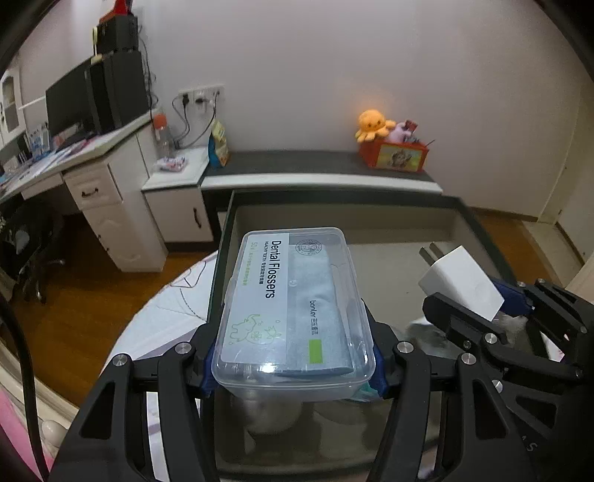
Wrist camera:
nearest to cam (point x=304, y=253|point x=196, y=64) ... point x=304, y=253
charger in view ... yes
point x=331, y=266–the dark-rimmed grey storage bin at x=400, y=227 distance (centimeters) ... 18.3
the low dark-topped bench at x=315, y=166 observed depth (centimeters) ... 101.4
